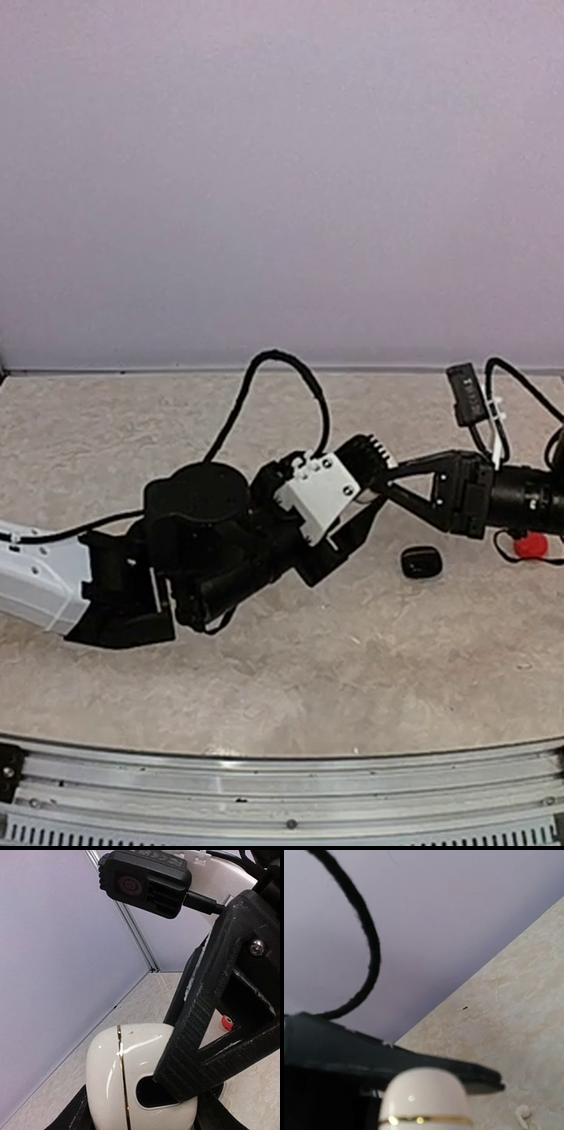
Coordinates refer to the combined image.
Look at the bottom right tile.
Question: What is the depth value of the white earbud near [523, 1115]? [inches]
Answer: about 16.4 inches

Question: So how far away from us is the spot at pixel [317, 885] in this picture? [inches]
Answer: about 27.7 inches

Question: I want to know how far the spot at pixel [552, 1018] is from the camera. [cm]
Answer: about 51.8 centimeters

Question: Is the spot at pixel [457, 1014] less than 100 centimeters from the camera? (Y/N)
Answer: Y

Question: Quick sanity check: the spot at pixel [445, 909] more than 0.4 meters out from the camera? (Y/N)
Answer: Y

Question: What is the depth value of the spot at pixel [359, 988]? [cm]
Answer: about 78.7 centimeters

